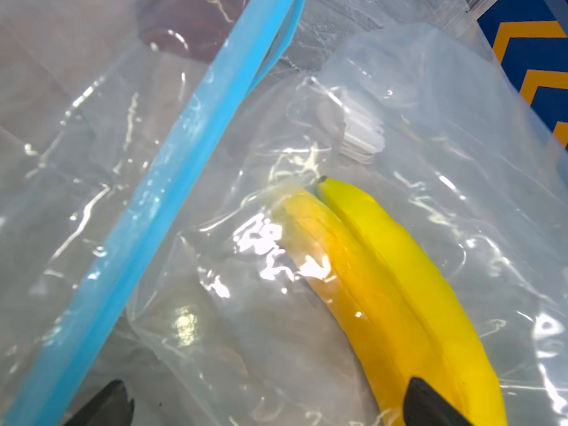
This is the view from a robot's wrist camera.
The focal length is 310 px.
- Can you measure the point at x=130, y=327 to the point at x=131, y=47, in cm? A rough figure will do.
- The distance is about 15 cm.
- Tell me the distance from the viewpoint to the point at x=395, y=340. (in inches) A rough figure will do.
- About 6 in from the camera.
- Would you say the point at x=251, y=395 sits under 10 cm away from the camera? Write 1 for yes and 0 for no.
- 0
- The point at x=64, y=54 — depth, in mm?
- Roughly 157 mm.
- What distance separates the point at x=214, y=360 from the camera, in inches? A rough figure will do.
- The depth is 5 in.
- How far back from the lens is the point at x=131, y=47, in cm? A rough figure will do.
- Its depth is about 18 cm.
